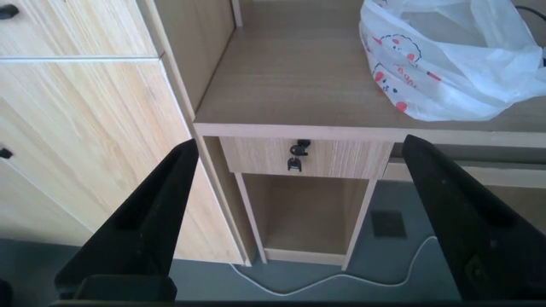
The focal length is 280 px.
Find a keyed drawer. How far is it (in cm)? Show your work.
Position in the image: (338, 159)
Edge pixels: (226, 156), (388, 160)
Apparent span = √((388 - 226)² + (160 - 156)²) = 162 px
Real span ≈ 28.8 cm
Depth = focal length × real span / apparent span = 280 × 28.8 / 162 = 49.8 cm
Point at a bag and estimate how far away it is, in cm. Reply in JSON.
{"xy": [454, 52], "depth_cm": 34.8}
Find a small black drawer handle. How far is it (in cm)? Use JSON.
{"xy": [6, 153], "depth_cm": 55.0}
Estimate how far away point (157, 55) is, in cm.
35.6
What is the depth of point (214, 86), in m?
0.50
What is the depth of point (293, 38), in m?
0.59
